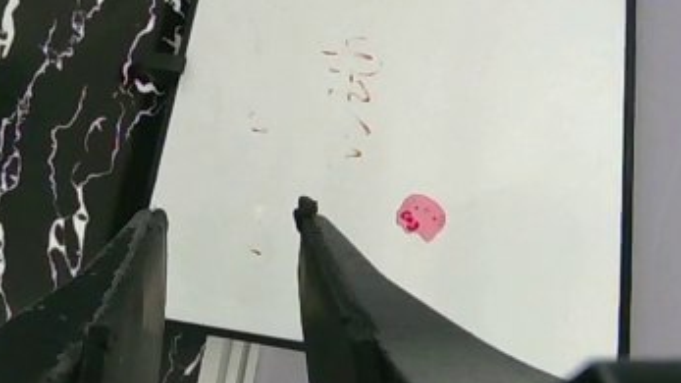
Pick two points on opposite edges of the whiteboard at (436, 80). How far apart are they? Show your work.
Actual size: about 28.7 cm
Edge pixels: (183, 77), (626, 83)
Apparent size = sqrt((626 - 183)^2 + (83 - 77)^2) = 443 px
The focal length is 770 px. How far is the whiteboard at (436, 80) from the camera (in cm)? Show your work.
Distance from the camera = focal length * actual size / apparent size = 770 * 28.7 / 443 = 49.9 cm
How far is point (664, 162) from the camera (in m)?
0.440
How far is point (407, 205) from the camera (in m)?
0.471
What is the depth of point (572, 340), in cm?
41.5
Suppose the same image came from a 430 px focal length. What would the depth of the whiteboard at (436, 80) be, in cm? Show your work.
Distance from the camera = focal length * actual size / apparent size = 430 * 28.7 / 443 = 27.9 cm
